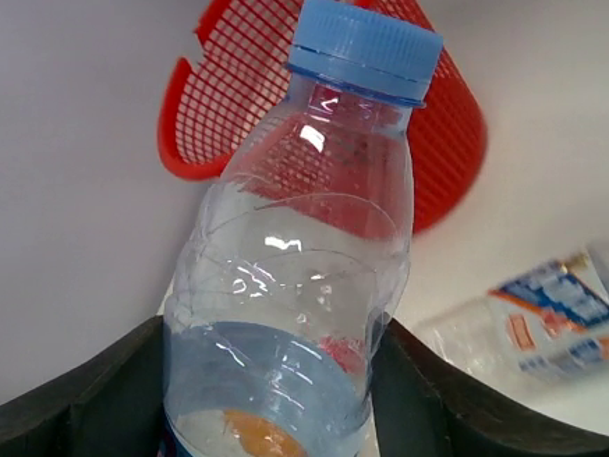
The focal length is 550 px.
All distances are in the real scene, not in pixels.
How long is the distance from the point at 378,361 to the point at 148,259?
2.405ft

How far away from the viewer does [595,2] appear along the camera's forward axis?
1.593 feet

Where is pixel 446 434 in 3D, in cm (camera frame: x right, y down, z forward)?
(1.9, 2.8, 7.4)

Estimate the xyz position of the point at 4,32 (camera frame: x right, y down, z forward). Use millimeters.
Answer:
(-364, -238, 666)

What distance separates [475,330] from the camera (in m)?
0.363

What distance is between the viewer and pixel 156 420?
123 mm

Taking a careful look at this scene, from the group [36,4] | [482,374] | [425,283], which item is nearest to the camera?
[482,374]

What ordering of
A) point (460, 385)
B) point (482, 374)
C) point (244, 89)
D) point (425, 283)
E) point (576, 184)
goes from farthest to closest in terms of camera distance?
1. point (244, 89)
2. point (425, 283)
3. point (576, 184)
4. point (482, 374)
5. point (460, 385)

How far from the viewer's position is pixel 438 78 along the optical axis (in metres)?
0.426

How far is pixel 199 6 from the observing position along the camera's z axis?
815mm

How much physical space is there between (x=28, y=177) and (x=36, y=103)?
9.4 centimetres

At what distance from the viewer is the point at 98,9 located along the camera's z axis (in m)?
0.728

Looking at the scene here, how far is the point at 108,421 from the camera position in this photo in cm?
9.2

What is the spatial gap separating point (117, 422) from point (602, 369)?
0.345m

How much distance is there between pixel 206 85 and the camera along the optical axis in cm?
52.1

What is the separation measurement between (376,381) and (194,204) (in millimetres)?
746

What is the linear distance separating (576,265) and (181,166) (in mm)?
274

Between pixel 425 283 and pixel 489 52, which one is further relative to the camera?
pixel 489 52

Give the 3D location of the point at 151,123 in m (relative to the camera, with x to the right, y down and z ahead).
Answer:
(-0.220, -0.150, 0.792)

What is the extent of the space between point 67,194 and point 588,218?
0.621m

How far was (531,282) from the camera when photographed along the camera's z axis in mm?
347

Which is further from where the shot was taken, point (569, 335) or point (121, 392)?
point (569, 335)

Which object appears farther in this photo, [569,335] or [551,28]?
[551,28]
